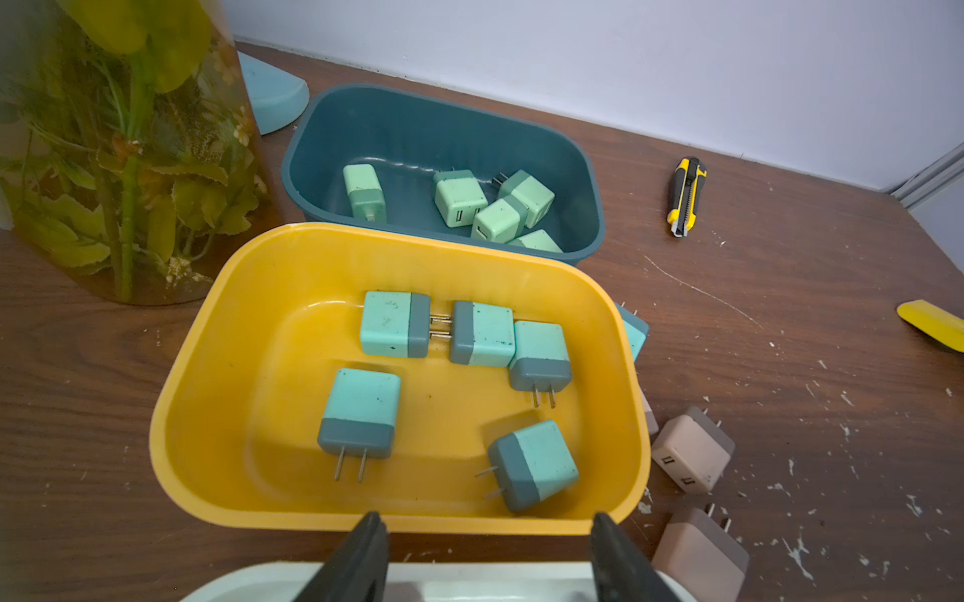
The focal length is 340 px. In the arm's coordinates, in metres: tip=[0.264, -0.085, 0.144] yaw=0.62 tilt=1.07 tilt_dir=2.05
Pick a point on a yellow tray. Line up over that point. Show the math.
Yellow tray: pixel (242, 467)
Going straight down, the gripper lands at: (430, 543)
Error right in the picture ≈ -0.110 m
Error up in the picture ≈ 0.035 m
Picture right, in the arm's axes = (cos(yaw), sin(yaw)) = (cos(0.62), sin(0.62)) = (0.814, 0.581)
Picture up, in the arm's axes = (-sin(yaw), cos(yaw)) = (-0.581, 0.814)
Move = error right × picture right + error up × picture up = -0.110 × (0.814, 0.581) + 0.035 × (-0.581, 0.814) = (-0.110, -0.035) m
Target = tip + move = (0.264, -0.085) + (-0.110, -0.035) = (0.154, -0.120) m
Distance to move = √((-0.110)² + (-0.035)²) = 0.115 m
Already lined up (within 0.02 m)? 0.115 ≥ 0.02, so no
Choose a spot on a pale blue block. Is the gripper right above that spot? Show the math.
Pale blue block: pixel (386, 312)
Going straight down, the gripper lands at: (430, 543)
Error right in the picture ≈ -0.044 m
Error up in the picture ≈ 0.128 m
Picture right, in the arm's axes = (cos(yaw), sin(yaw)) = (cos(0.62), sin(0.62)) = (0.814, 0.581)
Picture up, in the arm's axes = (-sin(yaw), cos(yaw)) = (-0.581, 0.814)
Move = error right × picture right + error up × picture up = -0.044 × (0.814, 0.581) + 0.128 × (-0.581, 0.814) = (-0.110, 0.079) m
Target = tip + move = (0.264, -0.085) + (-0.110, 0.079) = (0.154, -0.006) m
Distance to move = √((-0.110)² + 0.079²) = 0.135 m
Lined up (within 0.02 m)? 0.135 ≥ 0.02, so no
